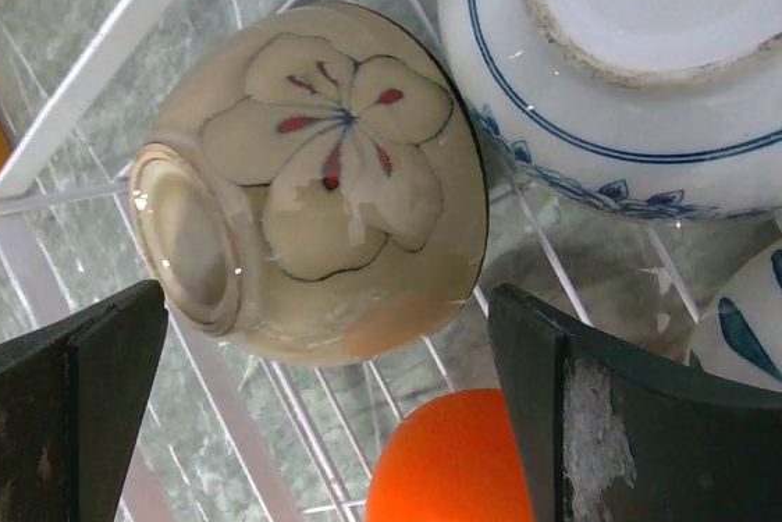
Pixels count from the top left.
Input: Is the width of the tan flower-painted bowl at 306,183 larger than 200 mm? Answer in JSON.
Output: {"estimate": false}
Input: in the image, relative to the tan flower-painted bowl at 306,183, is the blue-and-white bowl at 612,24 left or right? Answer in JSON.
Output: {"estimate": "right"}
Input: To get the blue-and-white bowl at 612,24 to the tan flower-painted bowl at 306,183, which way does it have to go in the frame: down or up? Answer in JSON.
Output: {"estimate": "down"}
